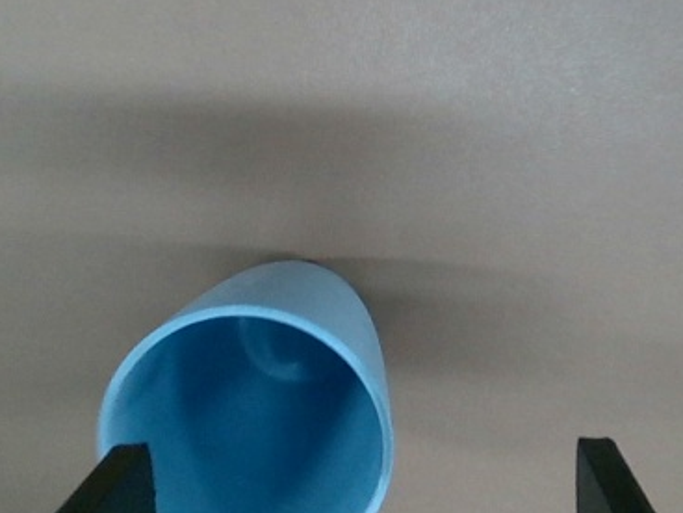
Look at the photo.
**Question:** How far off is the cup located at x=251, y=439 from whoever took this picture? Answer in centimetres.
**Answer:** 26.4 cm or so.

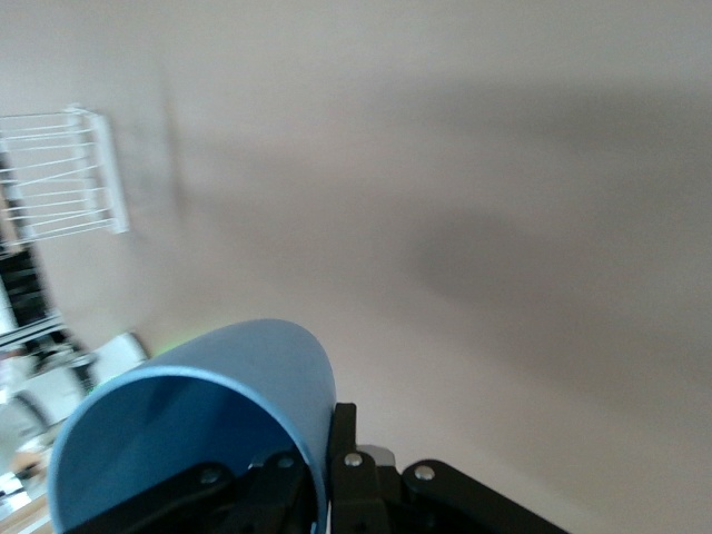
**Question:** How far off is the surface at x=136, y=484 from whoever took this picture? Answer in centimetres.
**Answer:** 14.6 cm or so.

